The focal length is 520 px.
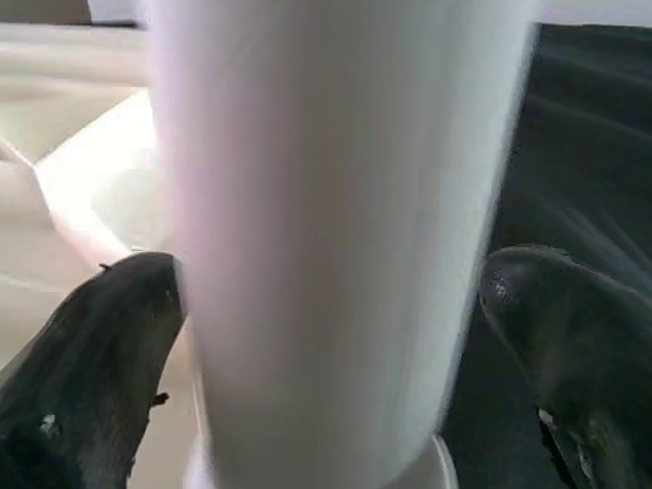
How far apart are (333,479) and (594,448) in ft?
0.114

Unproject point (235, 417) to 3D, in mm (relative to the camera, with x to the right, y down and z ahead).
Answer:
(-13, 25, 74)

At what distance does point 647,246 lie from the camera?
12.29 inches

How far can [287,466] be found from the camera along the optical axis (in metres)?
0.073

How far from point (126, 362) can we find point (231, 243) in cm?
2.6

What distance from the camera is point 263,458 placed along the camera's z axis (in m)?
0.074

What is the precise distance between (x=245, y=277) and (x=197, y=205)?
1.0 centimetres

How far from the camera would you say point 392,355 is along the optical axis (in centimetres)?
6.9

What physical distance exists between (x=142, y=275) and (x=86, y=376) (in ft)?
0.056

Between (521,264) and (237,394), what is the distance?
5.0cm

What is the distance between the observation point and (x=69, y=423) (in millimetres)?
58

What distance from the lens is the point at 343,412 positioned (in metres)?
0.068

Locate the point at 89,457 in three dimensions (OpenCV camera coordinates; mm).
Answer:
(-28, 25, 60)

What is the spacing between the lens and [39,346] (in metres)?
0.061

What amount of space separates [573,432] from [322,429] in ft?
0.114

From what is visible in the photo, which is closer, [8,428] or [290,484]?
[8,428]

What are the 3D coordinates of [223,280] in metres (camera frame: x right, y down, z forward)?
(-0.013, 0.004, 0.063)

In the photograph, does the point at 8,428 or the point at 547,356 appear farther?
the point at 547,356

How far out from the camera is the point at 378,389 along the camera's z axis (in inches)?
2.72

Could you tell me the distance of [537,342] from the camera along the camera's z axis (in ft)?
0.265
